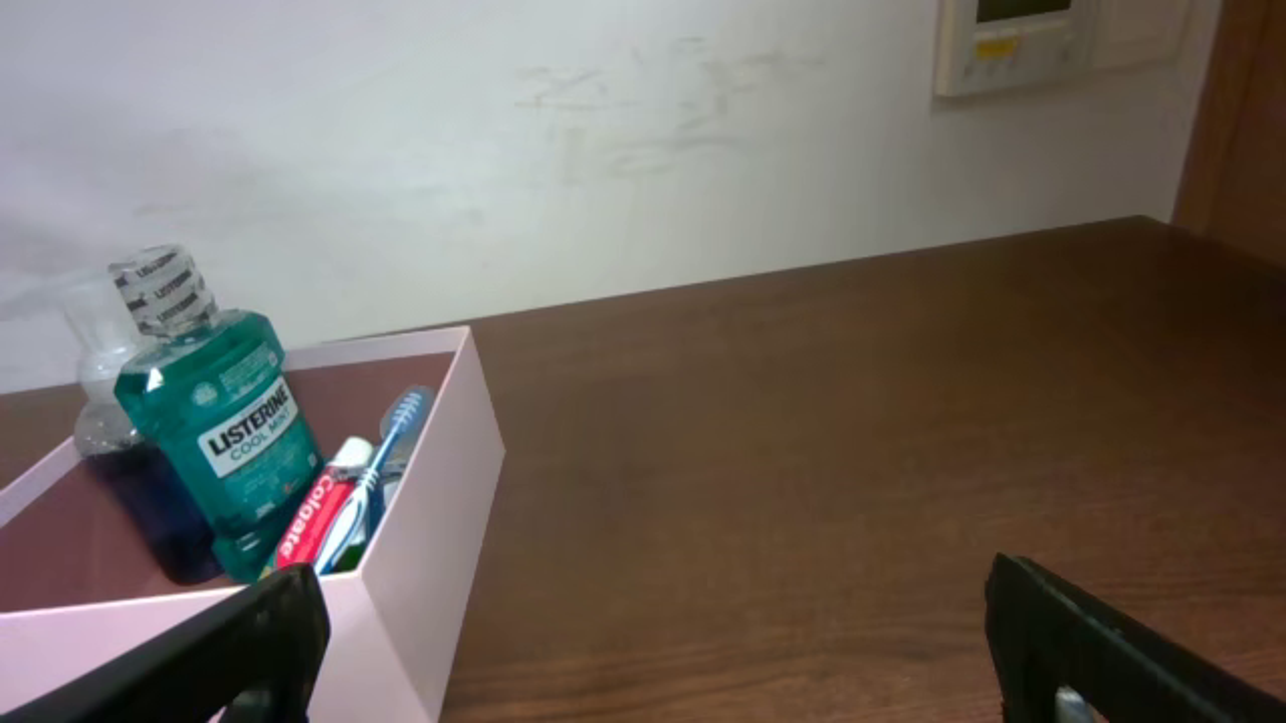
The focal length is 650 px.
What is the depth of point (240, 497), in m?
0.325
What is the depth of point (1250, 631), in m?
0.258
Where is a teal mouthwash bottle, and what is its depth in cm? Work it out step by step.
Location: (203, 392)
Edges: (129, 258), (290, 515)
Size in pixels = √((290 − 129)² + (515 − 258)²) = 303 px
Physical size ≈ 14.7 cm
Depth = focal length × physical size ÷ size in pixels = 650 × 14.7 ÷ 303 = 31.5 cm
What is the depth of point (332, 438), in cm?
41.8
